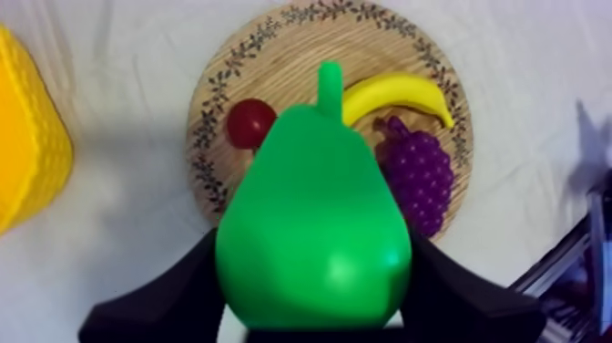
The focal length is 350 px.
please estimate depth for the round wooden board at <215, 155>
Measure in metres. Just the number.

0.371

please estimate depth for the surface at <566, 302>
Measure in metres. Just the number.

0.452

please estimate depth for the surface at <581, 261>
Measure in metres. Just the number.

0.452

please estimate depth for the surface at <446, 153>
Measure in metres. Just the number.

0.364

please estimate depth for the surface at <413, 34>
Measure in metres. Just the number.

0.392

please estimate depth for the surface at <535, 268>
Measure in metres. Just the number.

0.439

